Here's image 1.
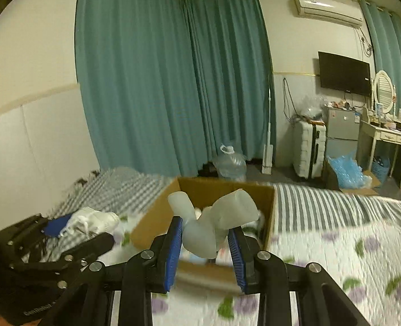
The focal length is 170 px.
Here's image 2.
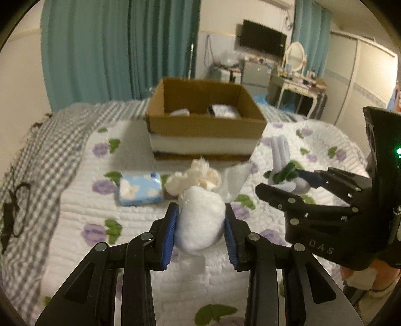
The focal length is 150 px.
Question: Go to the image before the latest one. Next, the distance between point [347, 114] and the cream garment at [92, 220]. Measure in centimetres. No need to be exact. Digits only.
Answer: 172

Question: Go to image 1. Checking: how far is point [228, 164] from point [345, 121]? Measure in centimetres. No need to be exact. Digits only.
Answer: 114

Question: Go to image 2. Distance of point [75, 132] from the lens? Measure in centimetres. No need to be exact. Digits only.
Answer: 29

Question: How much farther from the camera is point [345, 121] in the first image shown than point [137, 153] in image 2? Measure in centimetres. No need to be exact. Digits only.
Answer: 80

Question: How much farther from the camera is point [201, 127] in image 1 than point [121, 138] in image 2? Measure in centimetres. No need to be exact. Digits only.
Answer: 164

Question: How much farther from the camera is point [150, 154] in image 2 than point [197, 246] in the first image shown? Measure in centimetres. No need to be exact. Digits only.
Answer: 20

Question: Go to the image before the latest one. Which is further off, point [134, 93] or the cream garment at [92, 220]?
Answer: point [134, 93]

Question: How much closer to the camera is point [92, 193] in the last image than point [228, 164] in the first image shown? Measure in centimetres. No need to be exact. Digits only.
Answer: 121

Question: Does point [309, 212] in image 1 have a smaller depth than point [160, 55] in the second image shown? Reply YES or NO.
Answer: YES

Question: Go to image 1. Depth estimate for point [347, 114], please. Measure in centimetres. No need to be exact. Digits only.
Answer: 106

